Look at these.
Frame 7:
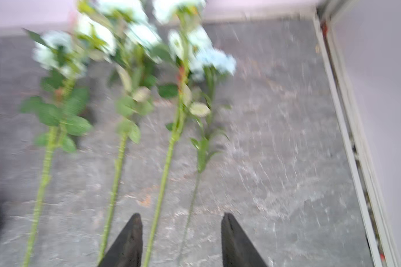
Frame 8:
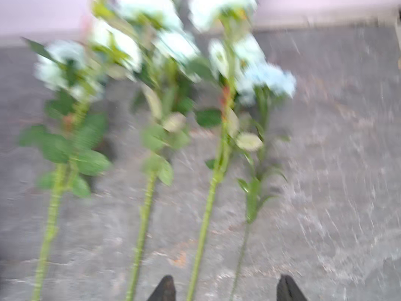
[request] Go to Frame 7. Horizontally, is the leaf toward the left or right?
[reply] left
